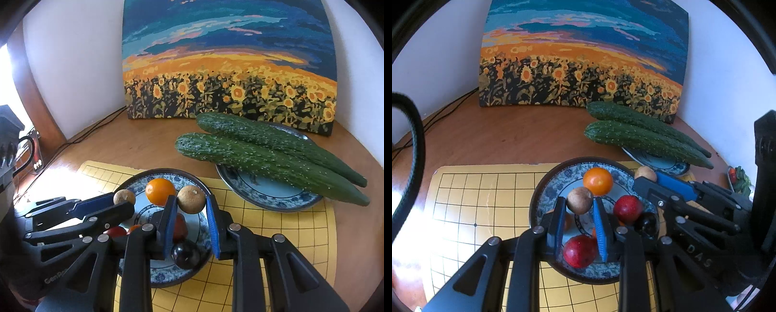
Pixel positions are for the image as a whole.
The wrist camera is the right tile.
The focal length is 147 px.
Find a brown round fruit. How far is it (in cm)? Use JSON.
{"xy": [580, 200], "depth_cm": 11.4}
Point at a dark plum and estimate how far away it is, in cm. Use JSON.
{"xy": [646, 222], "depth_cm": 13.3}
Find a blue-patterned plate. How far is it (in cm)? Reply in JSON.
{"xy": [542, 192], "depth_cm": 15.1}
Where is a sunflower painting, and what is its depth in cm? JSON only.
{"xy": [582, 60], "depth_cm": 23.4}
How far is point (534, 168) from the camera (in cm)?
18.1
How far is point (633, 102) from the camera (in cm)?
29.9
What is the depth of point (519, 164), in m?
0.186
